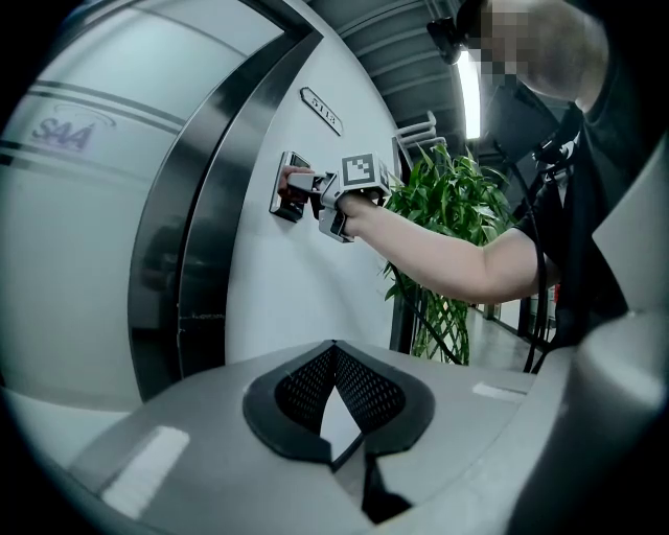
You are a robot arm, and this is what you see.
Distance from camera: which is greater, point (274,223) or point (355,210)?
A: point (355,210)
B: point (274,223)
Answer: B: point (274,223)
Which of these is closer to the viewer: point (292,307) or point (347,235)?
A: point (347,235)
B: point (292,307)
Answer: A: point (347,235)
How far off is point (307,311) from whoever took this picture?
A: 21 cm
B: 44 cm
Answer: B: 44 cm
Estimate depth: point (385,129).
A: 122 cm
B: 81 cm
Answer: A: 122 cm
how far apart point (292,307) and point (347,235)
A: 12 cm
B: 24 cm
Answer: B: 24 cm
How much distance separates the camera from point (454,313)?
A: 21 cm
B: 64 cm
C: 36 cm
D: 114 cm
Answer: B: 64 cm
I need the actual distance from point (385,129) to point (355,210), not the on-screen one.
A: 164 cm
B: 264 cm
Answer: A: 164 cm
